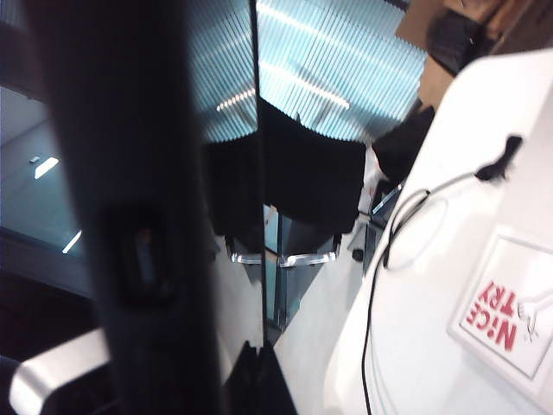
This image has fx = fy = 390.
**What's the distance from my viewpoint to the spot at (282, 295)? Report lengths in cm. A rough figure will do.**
298 cm

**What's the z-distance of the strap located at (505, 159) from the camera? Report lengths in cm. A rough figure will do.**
36 cm

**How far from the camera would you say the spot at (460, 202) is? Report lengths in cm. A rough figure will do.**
40 cm

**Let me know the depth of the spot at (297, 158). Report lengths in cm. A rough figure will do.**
158 cm

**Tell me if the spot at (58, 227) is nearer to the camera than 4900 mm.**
yes

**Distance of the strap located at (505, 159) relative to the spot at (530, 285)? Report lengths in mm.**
138 mm

